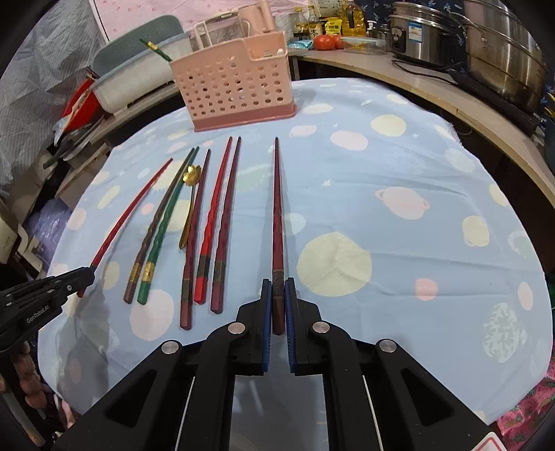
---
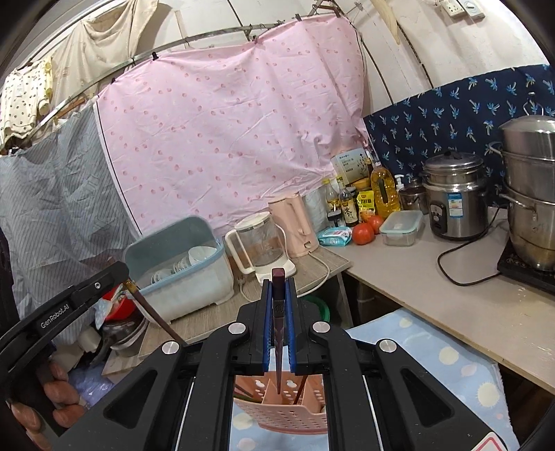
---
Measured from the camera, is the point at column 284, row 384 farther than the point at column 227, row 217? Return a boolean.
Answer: False
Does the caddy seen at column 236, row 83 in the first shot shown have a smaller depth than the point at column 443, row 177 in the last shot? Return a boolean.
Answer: True
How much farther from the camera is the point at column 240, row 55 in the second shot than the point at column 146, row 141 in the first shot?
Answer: 40.7 cm
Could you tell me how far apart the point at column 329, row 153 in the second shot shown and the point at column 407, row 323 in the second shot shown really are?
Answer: 91.6 cm
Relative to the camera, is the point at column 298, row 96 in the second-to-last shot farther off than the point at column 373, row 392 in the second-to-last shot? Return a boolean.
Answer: True
